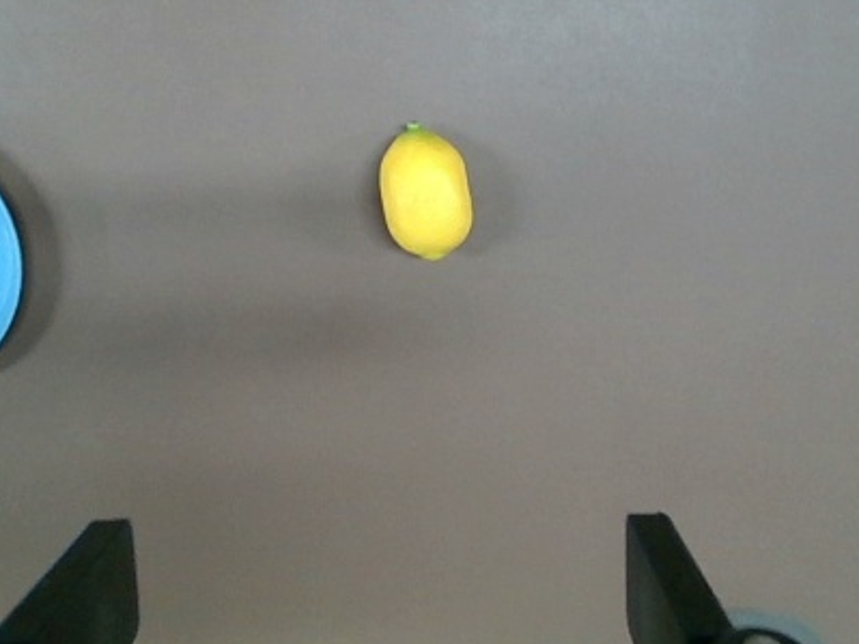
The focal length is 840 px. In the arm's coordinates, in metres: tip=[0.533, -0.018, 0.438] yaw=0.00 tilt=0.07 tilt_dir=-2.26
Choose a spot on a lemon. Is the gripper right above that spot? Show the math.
Lemon: at (425, 188)
Where the gripper would land: (439, 217)
Offset right in the image ≈ -0.009 m
Offset up in the image ≈ 0.019 m
Image right, in the arm's axes = (cos(yaw), sin(yaw)) = (cos(0.00), sin(0.00)) = (1.000, 0.000)
Image up, in the arm's axes = (-sin(yaw), cos(yaw)) = (0.000, 1.000)
Move = offset right · image right + offset up · image up = -0.009 · (1.000, 0.000) + 0.019 · (0.000, 1.000) = (-0.009, 0.019) m
New position = tip + move = (0.533, -0.018) + (-0.009, 0.019) = (0.524, 0.001) m
Distance to move = √((-0.009)² + 0.019²) = 0.021 m
Lined up (within 0.02 m)? 0.021 ≥ 0.02, so no
